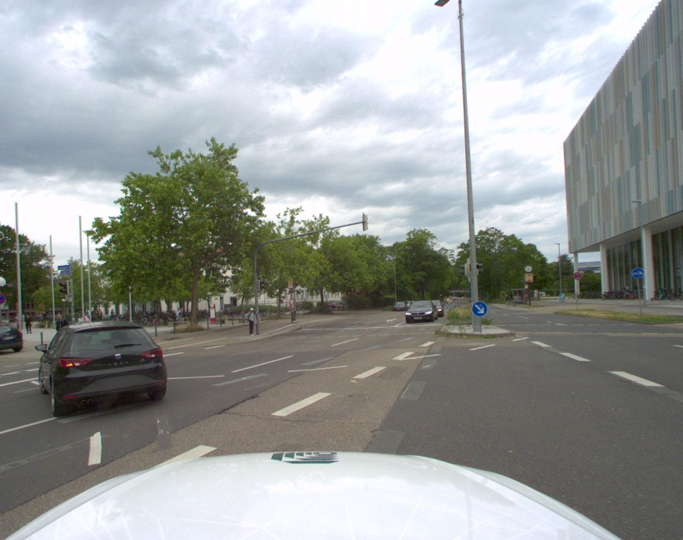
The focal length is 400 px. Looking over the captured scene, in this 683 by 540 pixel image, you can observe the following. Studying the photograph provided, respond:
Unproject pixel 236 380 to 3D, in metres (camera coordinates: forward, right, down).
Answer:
(8.41, -2.32, 2.38)

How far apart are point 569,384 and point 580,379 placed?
0.67 m

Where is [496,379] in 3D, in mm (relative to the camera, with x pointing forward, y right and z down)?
(7763, 2838, 2040)

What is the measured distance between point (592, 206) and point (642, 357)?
62700 millimetres

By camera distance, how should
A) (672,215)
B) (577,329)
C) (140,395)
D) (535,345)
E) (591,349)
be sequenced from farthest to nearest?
(672,215), (577,329), (535,345), (591,349), (140,395)

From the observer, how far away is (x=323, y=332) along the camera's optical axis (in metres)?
24.5

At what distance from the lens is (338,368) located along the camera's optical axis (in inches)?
376

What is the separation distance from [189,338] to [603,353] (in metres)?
18.8

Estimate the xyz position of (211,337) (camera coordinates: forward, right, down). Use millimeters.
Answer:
(22635, -7756, 3891)

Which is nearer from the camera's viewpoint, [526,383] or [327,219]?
[526,383]

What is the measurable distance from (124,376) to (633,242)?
73.3m

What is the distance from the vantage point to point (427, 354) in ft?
37.6

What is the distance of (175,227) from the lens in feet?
79.0

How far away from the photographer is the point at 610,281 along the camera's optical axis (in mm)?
61501

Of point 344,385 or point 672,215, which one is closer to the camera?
point 344,385

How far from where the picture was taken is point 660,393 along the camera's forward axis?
21.7 ft

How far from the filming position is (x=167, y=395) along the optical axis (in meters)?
6.36

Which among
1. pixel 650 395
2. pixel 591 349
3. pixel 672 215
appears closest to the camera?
pixel 650 395

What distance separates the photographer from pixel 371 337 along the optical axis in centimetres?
1817

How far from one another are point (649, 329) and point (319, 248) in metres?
35.2

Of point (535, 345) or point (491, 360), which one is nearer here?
point (491, 360)

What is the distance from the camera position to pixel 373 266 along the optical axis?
6482 centimetres

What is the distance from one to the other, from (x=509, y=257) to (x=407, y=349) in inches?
3073
